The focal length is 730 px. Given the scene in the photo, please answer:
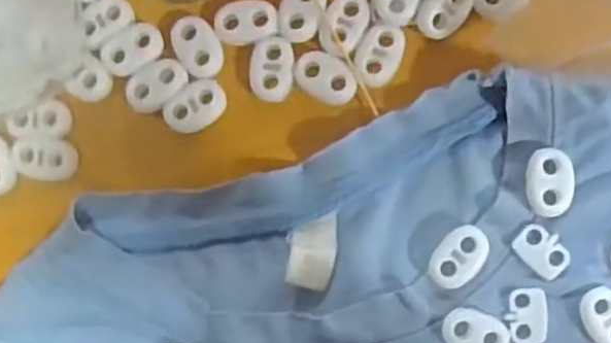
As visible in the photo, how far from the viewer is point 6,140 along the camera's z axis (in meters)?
0.265

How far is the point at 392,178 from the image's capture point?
0.806ft

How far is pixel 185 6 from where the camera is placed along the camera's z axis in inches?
10.48

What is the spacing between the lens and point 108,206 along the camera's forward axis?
258 millimetres

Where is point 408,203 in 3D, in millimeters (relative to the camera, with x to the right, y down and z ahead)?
(35, 11, 246)

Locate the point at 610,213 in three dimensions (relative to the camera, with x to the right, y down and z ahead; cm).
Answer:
(10.0, 1.4, 23.1)

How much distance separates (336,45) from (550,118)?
2.98 inches

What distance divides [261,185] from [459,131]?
0.230ft

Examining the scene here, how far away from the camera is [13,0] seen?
0.221 metres

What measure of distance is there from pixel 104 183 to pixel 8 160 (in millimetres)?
33

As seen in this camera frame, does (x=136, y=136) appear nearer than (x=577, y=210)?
No

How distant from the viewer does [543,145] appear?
237 mm

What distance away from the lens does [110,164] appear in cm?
26.3

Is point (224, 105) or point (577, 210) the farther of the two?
point (224, 105)

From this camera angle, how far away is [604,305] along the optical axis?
0.226 m

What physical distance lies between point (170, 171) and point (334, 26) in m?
0.076

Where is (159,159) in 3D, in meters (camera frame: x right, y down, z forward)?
(-0.051, -0.004, 0.261)

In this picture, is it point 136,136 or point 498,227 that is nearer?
point 498,227

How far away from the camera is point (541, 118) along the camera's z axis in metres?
0.234

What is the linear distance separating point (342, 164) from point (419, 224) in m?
0.033
